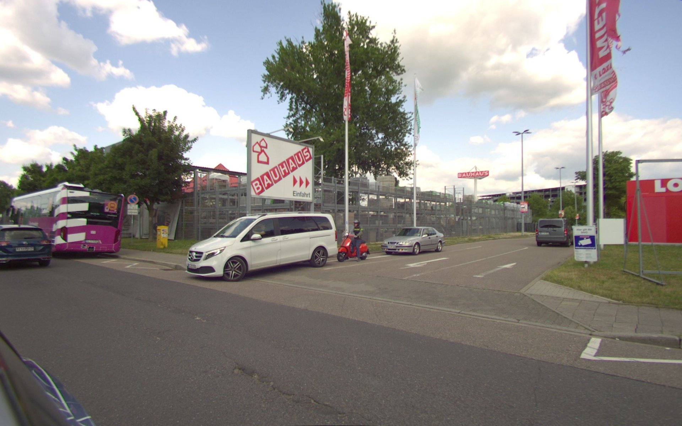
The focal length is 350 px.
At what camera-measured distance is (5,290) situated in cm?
782

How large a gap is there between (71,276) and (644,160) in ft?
52.4

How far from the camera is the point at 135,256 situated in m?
17.5

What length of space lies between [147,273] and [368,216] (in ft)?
51.3

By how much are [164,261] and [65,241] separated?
464 cm

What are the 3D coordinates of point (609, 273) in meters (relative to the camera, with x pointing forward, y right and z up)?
(9.86, 7.61, -1.66)

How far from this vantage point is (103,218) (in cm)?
1658

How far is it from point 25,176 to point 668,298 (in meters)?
57.7

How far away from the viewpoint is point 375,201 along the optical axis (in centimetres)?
2711

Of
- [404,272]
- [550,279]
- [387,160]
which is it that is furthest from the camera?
[387,160]

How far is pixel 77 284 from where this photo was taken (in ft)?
28.8

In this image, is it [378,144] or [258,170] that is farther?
[378,144]

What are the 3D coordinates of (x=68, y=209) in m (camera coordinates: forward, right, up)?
(15.55, -11.72, 0.08)

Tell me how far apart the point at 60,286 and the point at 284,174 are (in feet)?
33.9

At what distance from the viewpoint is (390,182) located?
92.2 feet

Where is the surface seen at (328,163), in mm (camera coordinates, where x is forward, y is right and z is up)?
(35774, -738, 4738)

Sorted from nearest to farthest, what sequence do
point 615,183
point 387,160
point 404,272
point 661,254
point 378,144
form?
point 404,272 < point 661,254 < point 615,183 < point 387,160 < point 378,144

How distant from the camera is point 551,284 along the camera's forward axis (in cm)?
869

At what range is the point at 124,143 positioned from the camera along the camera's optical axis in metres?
25.9

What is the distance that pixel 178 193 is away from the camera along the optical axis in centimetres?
2895

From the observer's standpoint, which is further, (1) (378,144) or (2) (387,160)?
(1) (378,144)

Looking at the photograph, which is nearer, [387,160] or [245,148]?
[245,148]

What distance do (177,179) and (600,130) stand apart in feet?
87.9
